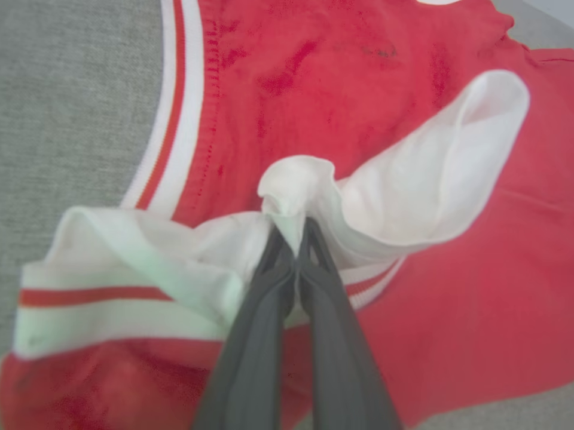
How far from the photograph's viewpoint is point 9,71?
103 mm

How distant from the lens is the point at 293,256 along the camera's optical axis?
0.280 ft

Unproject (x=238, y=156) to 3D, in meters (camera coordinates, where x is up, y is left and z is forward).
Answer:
(0.023, 0.019, 0.115)

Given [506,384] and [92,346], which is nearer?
[92,346]

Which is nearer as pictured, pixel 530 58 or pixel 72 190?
pixel 72 190

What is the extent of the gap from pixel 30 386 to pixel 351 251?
10.0cm

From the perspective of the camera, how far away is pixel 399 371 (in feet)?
0.36

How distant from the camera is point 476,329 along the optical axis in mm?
120

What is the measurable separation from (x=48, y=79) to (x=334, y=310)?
125mm

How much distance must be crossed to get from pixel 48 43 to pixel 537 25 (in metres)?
0.37

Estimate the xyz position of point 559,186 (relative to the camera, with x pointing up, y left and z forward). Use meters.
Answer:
(0.017, -0.164, 0.159)

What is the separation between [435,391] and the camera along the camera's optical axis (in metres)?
0.11

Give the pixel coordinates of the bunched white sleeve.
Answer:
[426,172]

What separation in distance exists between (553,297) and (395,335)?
0.315 feet

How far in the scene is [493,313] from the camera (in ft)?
0.41

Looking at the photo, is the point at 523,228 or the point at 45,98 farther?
the point at 523,228

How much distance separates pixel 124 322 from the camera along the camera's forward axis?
0.302 feet

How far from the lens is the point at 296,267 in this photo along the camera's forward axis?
0.08 meters
